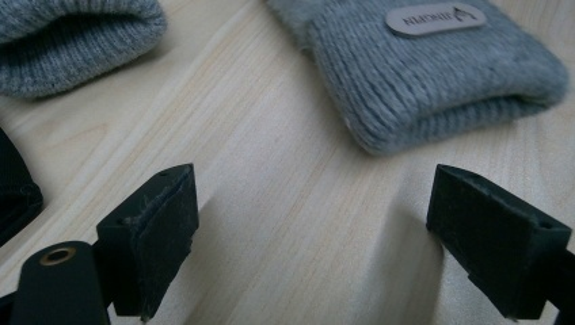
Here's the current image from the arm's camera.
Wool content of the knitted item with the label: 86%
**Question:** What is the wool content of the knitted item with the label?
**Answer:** 86% wool

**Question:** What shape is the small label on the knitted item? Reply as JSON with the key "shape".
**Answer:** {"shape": "rounded oblong"}

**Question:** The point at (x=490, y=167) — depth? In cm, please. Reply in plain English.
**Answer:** 11.7 centimetres.

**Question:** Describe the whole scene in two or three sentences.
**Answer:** Grey knitted items lie on a pale surface with a wood grain, and one of them carries a small label with dark lettering. Two black gripper jaws reach in from the lower left and lower right. Part of another dark object shows at the left edge.

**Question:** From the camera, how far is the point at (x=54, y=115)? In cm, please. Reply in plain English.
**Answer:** Approximately 12.6 centimetres.

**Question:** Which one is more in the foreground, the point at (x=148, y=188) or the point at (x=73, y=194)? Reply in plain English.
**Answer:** The point at (x=148, y=188), by the look of it.

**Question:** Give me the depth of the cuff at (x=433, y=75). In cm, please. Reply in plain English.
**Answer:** Maybe 9.5 centimetres.

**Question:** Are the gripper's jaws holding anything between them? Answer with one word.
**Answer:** No

